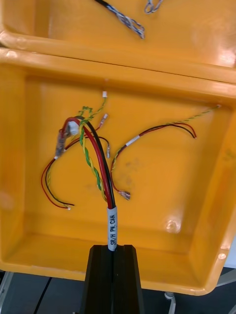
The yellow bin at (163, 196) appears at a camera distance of 0.32 meters.
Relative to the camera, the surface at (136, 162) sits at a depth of 0.31 meters.
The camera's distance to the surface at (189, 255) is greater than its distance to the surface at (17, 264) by 0.06 meters.
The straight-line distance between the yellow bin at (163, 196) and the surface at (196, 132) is 0.12 meters.
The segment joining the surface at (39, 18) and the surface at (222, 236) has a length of 0.38 meters.
